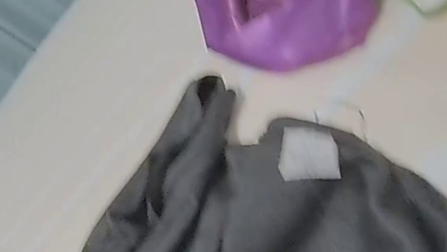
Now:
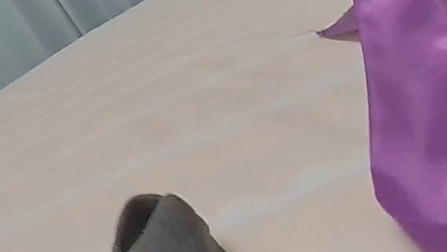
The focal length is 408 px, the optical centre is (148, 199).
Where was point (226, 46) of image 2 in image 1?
[148, 13]
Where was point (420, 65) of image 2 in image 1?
out of view
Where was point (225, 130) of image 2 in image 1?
[162, 55]
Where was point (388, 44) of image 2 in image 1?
out of view
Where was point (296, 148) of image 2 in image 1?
[192, 47]
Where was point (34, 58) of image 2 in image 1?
[1, 82]
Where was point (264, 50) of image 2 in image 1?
[169, 7]
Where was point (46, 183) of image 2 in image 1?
[81, 130]
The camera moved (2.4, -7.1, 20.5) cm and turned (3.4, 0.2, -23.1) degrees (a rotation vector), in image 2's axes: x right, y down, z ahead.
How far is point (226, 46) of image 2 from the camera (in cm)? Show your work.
In image 1: (148, 13)
Lens distortion: too large to triangulate
Estimated depth ≈ 32.4 cm
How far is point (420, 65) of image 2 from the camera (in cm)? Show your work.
In image 1: out of view, so can't triangulate
Estimated depth ≈ 9.5 cm
